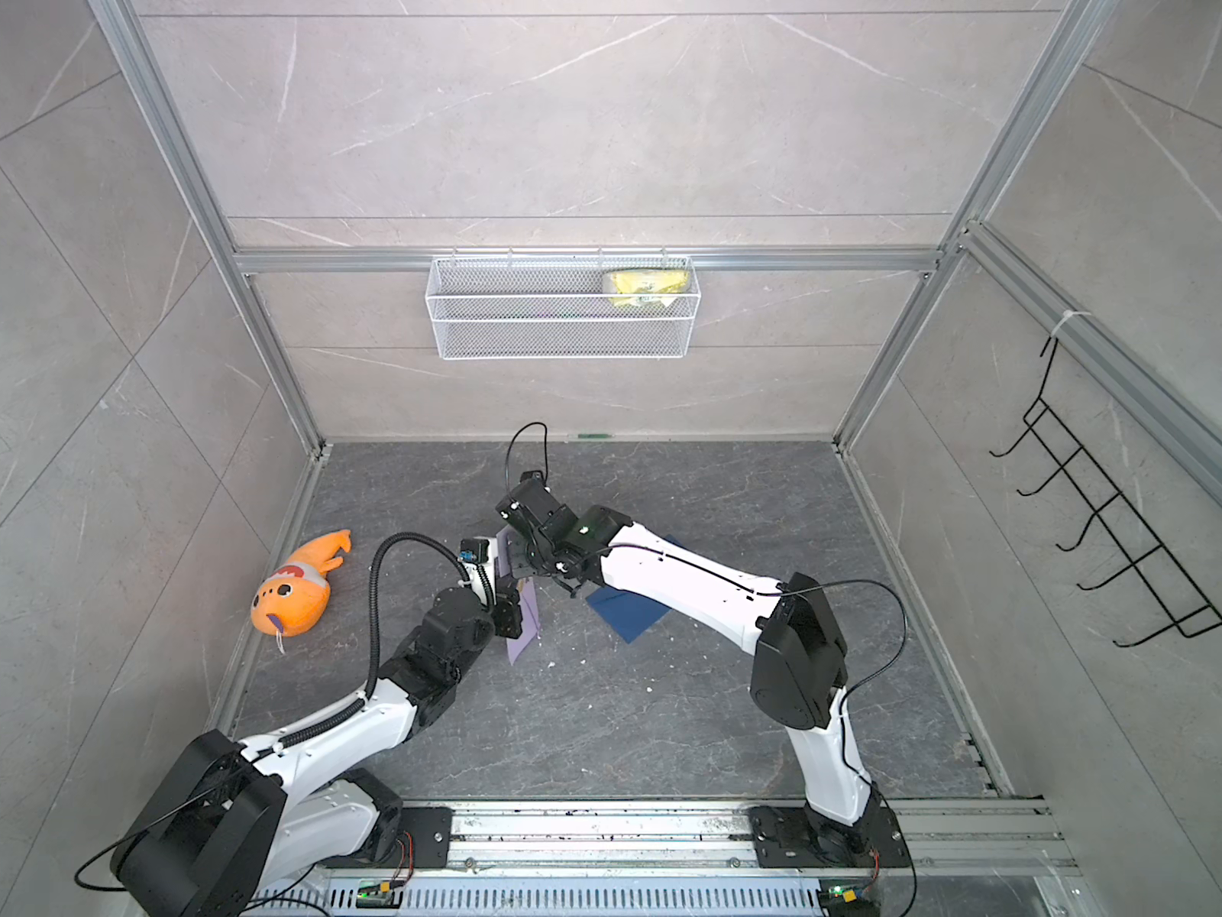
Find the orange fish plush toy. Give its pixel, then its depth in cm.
(290, 601), 88.4 cm
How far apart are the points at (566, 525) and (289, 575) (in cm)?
52.8
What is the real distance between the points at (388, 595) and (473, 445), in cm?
38.9
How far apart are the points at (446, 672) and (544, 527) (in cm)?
20.4
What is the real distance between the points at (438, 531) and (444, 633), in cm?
47.8
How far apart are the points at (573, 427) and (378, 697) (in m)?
0.79
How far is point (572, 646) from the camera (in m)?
0.93
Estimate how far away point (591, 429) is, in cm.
124.3
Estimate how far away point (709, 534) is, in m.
1.08
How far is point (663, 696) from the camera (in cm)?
87.9
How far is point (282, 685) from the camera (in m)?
0.89
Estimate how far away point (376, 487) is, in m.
1.15
